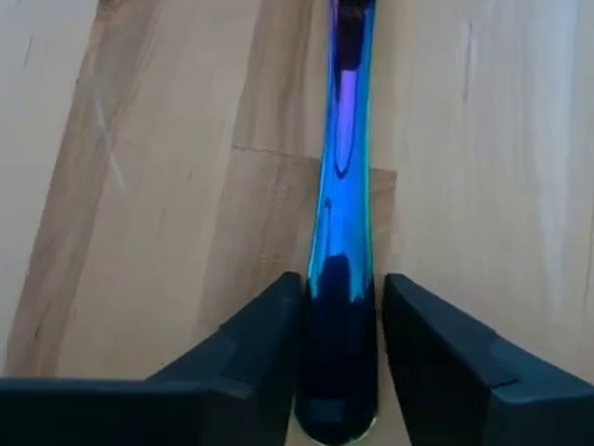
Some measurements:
| depth of the handle at 337,264 | 10 centimetres |
| depth reading for the spot at pixel 440,81 | 12 centimetres |
| the spot at pixel 59,322 vs the spot at pixel 281,367 farther | The spot at pixel 59,322 |
| range to the spot at pixel 453,334 | 7 centimetres |
| less depth (the spot at pixel 407,266 vs the spot at pixel 456,348) | The spot at pixel 456,348 |
| viewer distance to the spot at pixel 513,49 | 12 centimetres |
| the handle at 337,264 / the spot at pixel 281,367 distance | 3 centimetres |
| dist the spot at pixel 407,266 to the spot at pixel 59,322 | 8 centimetres |
